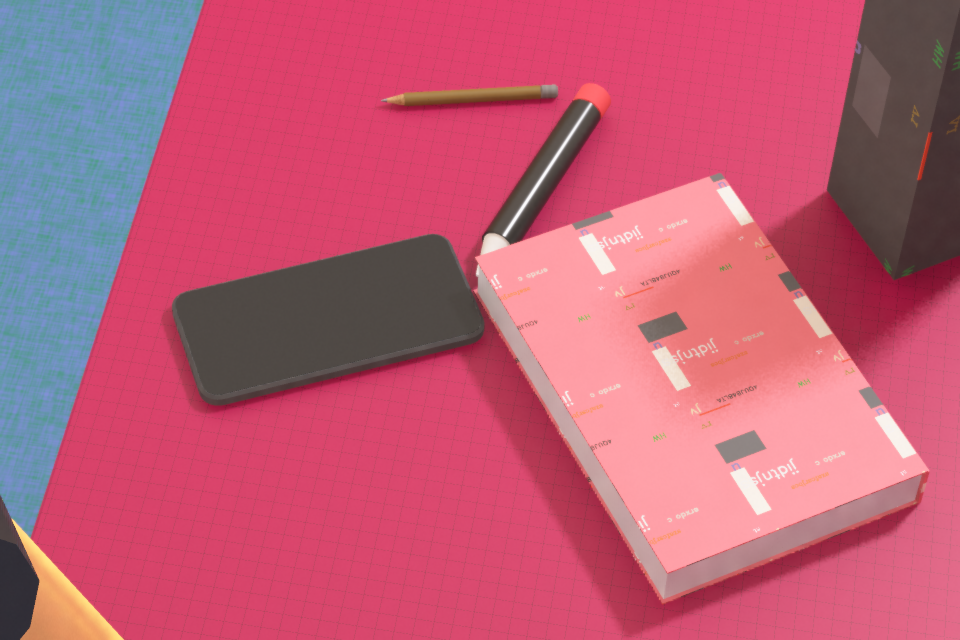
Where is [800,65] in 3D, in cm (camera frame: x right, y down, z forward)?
(18.0, -14.3, 150.7)

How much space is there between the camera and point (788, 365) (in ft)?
4.39

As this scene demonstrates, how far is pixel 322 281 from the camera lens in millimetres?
1388

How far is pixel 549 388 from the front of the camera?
1338 millimetres

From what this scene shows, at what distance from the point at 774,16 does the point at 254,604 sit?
0.49 m

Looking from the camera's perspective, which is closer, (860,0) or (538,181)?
(538,181)

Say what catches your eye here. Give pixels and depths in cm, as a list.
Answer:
- marker (547, 169): 142.8 cm
- phone (326, 319): 137.2 cm

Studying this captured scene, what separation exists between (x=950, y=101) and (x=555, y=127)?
0.777ft

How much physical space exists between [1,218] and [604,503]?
3.688 feet

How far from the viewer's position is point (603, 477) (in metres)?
1.30

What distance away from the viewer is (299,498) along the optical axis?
131.2 cm

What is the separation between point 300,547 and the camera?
1.29 meters

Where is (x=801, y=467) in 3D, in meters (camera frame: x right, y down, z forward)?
(0.156, 0.072, 1.300)

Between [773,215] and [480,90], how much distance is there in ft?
0.58

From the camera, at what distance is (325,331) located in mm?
1367

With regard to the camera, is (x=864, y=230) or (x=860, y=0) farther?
(x=860, y=0)

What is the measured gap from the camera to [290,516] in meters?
1.31
